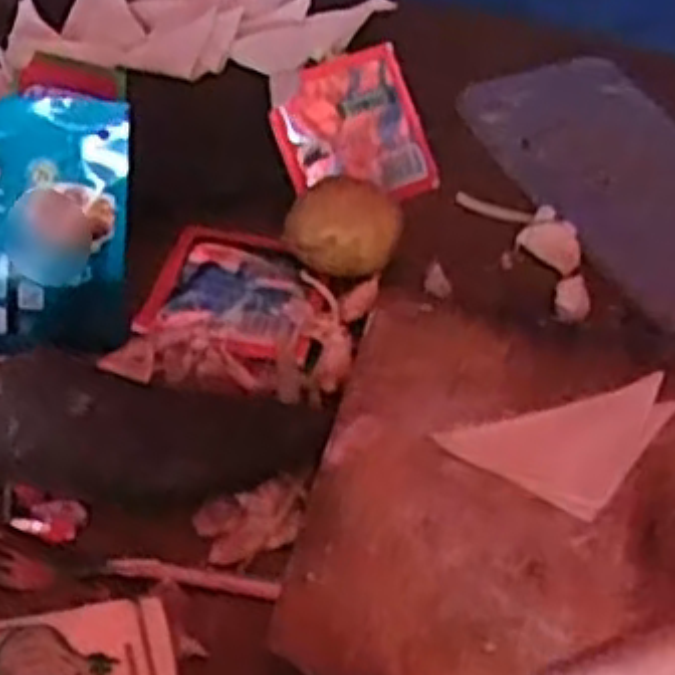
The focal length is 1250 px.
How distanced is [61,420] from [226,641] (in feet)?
0.32

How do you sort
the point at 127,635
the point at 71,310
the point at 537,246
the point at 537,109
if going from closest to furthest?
the point at 127,635
the point at 71,310
the point at 537,246
the point at 537,109

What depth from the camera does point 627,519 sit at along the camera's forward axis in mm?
485

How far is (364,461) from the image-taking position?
493 mm

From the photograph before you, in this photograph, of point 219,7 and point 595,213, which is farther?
point 219,7

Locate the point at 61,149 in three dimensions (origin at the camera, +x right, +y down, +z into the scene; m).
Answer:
(-0.111, -0.075, 0.495)

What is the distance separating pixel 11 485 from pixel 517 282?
0.25m

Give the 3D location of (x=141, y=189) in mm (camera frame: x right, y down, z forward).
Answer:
(-100, -75, 632)

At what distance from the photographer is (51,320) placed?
0.54 m

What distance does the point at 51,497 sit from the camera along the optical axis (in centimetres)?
48.2

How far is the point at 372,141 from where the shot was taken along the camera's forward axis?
24.70 inches

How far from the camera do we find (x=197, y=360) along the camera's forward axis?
1.779ft

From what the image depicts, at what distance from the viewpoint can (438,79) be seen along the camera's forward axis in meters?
0.74

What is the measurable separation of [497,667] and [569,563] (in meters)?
0.05

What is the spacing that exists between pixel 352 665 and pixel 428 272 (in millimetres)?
215

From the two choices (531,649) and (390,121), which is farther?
(390,121)

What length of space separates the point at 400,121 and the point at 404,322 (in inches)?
5.38

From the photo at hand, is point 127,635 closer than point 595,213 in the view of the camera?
Yes

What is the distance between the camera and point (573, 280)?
0.58m

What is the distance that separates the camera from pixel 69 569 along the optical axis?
0.47 meters

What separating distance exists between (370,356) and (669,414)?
122mm

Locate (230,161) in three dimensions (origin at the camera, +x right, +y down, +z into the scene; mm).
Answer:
(-59, -97, 684)

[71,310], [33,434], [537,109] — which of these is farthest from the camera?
[537,109]
